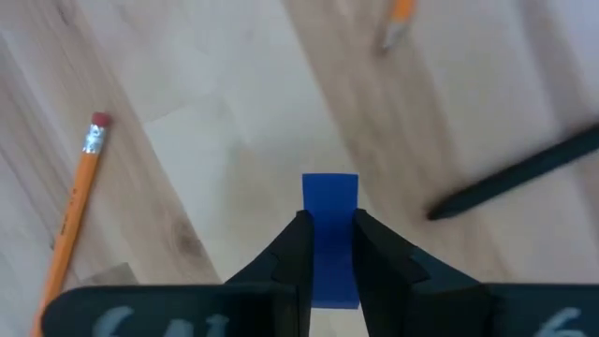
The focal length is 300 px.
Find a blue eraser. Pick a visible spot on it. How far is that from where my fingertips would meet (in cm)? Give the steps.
Where the fingertips would meet: pixel (330, 224), depth ≈ 11.0 cm
Blue eraser: pixel (329, 211), depth ≈ 9.4 cm
Forward = object depth - fingertip depth = 9.4 - 11.0 = -1.6 cm
Right of the fingertips ≈ -0.2 cm
Down from the fingertips ≈ -0.7 cm
Distance = √(forward² + right² + down²) = √((-1.6)² + (-0.2)² + (-0.7)²) = 1.8 cm
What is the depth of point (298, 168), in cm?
13.6
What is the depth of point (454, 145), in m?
0.13
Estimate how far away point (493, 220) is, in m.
0.13
